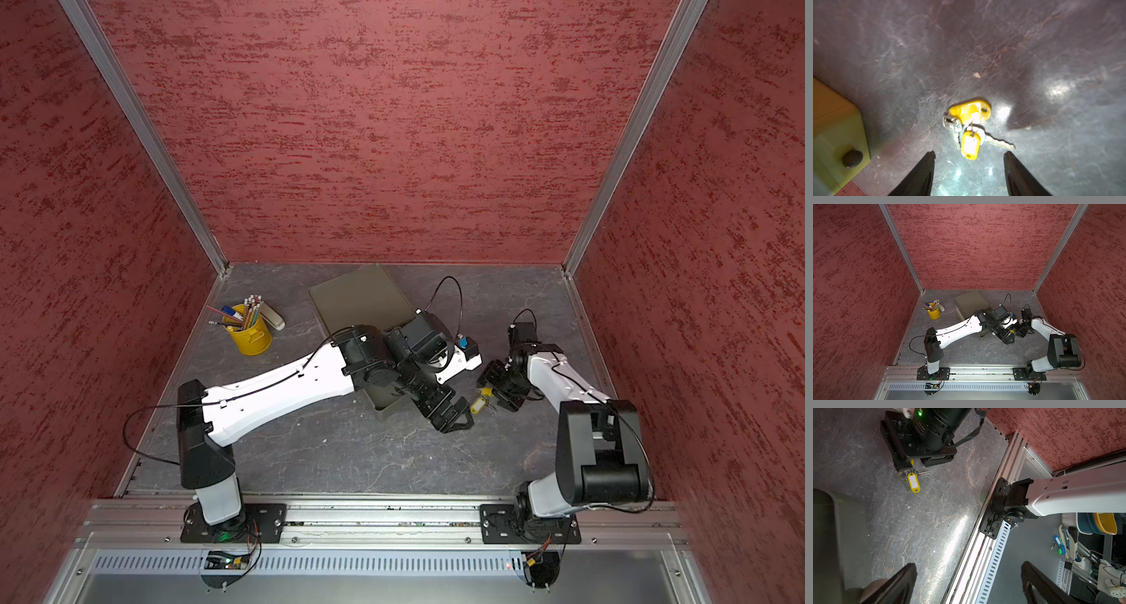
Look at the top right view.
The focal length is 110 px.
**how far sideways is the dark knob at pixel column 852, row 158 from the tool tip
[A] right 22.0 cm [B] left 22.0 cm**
[B] left 22.0 cm

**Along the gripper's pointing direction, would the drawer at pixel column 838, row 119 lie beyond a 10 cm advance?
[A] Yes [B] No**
[B] No

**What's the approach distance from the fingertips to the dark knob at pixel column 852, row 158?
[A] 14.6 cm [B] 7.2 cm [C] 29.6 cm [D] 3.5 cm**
[B] 7.2 cm

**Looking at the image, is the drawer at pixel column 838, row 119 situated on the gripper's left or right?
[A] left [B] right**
[A] left

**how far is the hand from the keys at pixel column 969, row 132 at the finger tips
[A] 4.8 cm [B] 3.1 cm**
[B] 3.1 cm

